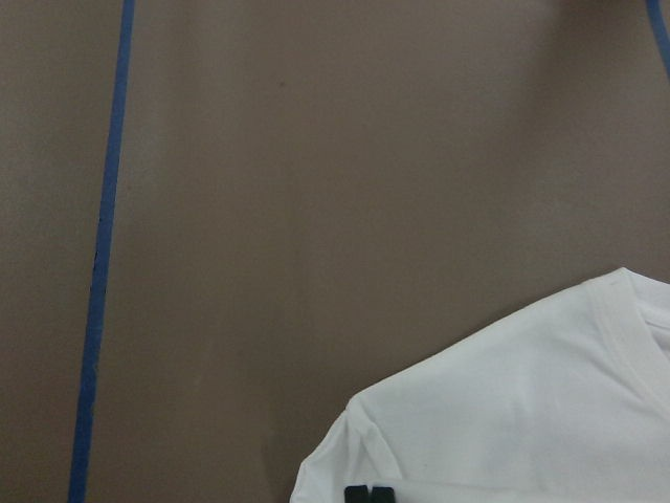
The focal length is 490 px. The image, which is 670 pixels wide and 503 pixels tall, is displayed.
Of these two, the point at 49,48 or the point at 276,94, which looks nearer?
the point at 276,94

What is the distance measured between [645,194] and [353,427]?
0.772ft

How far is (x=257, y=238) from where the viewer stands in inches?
12.36

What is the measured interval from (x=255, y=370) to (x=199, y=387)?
34 millimetres

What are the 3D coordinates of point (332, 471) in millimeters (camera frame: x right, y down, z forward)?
(-2, 112, 252)

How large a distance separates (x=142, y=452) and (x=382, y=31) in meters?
0.326

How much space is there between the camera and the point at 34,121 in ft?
1.159

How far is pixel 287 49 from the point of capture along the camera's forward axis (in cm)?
36.3

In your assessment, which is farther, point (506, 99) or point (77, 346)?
point (506, 99)

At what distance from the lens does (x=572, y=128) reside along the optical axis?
0.329 m

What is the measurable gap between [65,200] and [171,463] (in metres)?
0.188

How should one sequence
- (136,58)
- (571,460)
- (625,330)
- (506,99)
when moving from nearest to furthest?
(571,460) → (625,330) → (506,99) → (136,58)

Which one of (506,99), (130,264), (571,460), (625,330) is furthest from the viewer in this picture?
(506,99)

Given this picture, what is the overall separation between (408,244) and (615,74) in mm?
197

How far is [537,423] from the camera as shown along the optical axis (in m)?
0.267

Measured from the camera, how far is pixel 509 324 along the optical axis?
0.940ft

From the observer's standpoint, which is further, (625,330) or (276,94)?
(276,94)

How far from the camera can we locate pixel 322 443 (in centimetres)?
26.1

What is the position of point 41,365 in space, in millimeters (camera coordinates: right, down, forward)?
(-178, 67, 293)

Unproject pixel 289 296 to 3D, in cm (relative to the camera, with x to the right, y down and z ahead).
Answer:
(-2.8, 2.6, 29.9)

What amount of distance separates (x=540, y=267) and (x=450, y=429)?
0.112 m

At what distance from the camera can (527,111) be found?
1.099ft

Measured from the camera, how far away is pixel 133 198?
32.8cm
